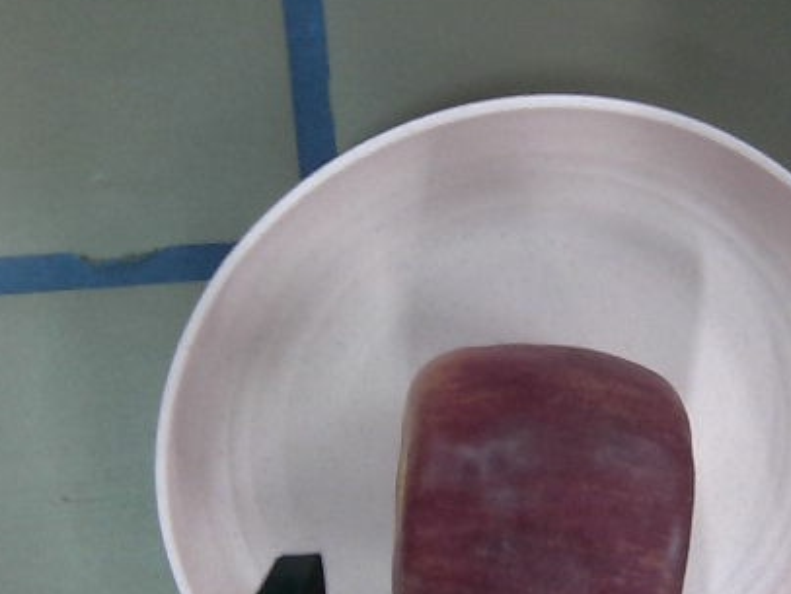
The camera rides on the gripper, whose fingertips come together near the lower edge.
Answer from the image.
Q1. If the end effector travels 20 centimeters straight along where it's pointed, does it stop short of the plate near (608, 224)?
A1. no

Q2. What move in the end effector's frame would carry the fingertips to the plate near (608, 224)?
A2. 0.7 centimeters right, 5.5 centimeters up, 9.4 centimeters forward

